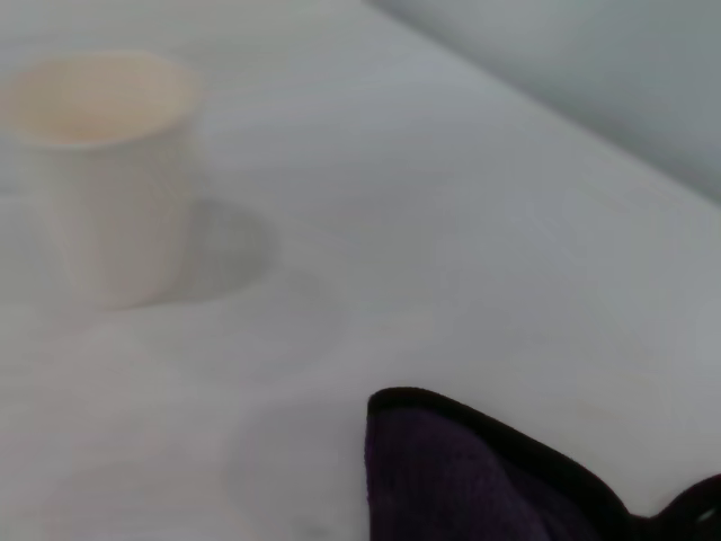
For this image, determine the depth of the point at x=293, y=158. (in centimetres) Answer in JSON.
Answer:
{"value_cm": 37.8}
For this image, determine the depth of the point at x=443, y=231. (in centimetres) Answer in JSON.
Answer:
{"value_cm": 33.9}
50 centimeters — is the point at x=343, y=453 closer than that to the camera? Answer in JSON.
Answer:
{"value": true}
Give the depth of the point at x=160, y=377 relative to the camera. (in centimetres) Answer in JSON.
Answer:
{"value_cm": 26.8}
When you look at this photo, can you tell me which of the two, the point at x=277, y=262 or the point at x=348, y=387, is positioned farther away from the camera that took it? Answer in JSON.
Answer:
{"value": "point at x=277, y=262"}
The point at x=103, y=478 — depth in centimetres? Answer in JSON.
Answer:
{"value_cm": 23.7}
In the actual world, the point at x=103, y=478 is how far from the point at x=348, y=387 in centimetres? Answer in JSON.
Answer:
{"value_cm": 9.3}
